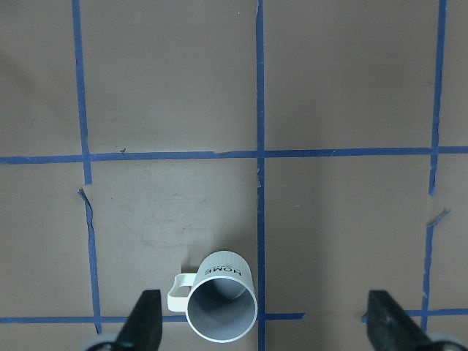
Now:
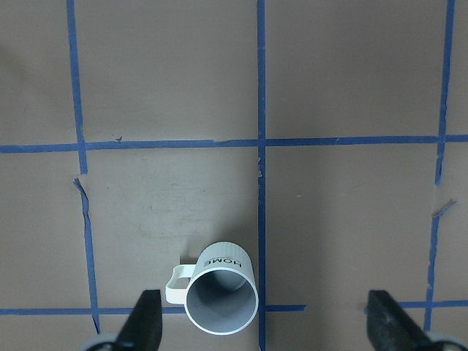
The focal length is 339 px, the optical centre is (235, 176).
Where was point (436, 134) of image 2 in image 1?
[429, 146]
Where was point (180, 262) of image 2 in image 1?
[182, 270]
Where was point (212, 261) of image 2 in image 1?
[212, 270]
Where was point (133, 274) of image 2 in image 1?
[135, 283]
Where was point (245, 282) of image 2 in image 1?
[245, 291]
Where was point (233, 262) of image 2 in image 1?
[233, 271]
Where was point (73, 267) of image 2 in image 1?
[76, 275]
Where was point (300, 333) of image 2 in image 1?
[299, 340]
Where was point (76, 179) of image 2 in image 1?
[81, 189]
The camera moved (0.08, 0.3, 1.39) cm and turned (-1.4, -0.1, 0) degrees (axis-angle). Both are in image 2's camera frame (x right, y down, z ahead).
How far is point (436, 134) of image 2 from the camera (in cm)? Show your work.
Same point in image 1: (429, 146)
Lens distortion: small
Corrected for the turn = (429, 146) rotated by (1.4, 0.1, 0) degrees = (430, 138)
Parallax in x = 430 - 436 = -6 px, too small to triangulate
Depth by eye ~ 45.3 cm
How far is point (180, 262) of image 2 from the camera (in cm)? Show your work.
Same point in image 1: (182, 270)
Lens distortion: small
Corrected for the turn = (182, 270) rotated by (1.4, 0.1, 0) degrees = (183, 261)
Parallax in x = 183 - 180 = 3 px, too small to triangulate
Depth by eye ~ 48.0 cm
